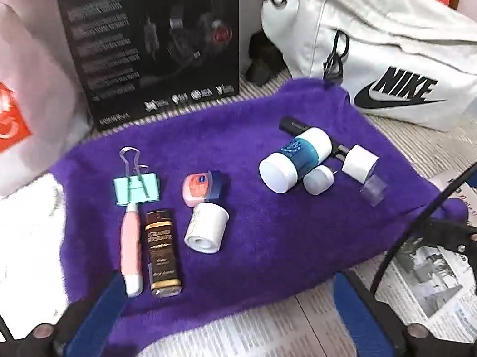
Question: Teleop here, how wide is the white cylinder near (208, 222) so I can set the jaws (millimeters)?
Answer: Best guess: 27 millimeters.

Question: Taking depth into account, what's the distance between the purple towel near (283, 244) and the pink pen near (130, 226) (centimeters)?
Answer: I'd say 13.4 centimeters.

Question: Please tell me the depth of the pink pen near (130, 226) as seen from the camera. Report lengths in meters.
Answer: I'd say 0.232 meters.

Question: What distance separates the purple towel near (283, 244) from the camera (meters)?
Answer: Looks like 0.230 meters.

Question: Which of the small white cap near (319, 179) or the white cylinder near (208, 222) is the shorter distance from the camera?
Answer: The white cylinder, I think.

